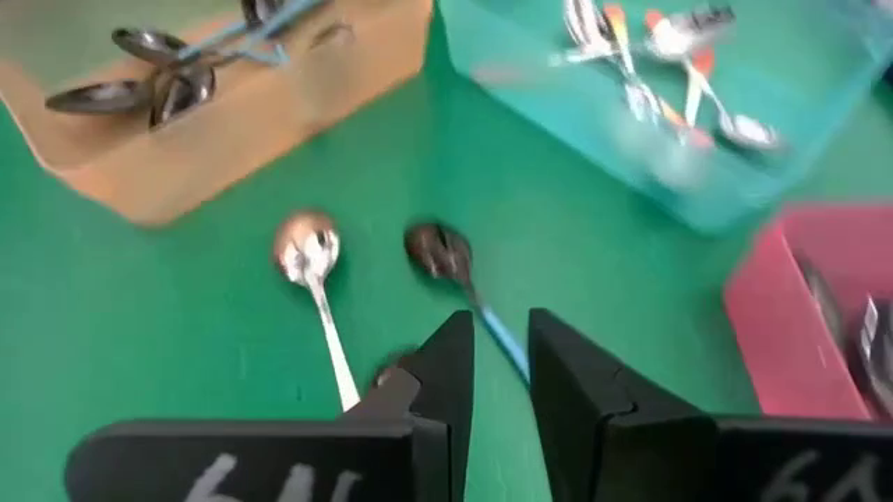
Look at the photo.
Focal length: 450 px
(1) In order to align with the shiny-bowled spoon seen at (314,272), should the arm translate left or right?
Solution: left
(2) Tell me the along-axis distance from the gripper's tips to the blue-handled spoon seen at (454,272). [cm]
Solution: 14.7
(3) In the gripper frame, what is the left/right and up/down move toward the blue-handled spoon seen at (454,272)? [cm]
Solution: 1.0 to the left and 4.7 down
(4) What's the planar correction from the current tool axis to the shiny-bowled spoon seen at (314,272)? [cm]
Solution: 9.1 to the left and 4.7 down
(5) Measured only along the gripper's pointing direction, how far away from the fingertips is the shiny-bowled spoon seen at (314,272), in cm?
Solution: 14.6
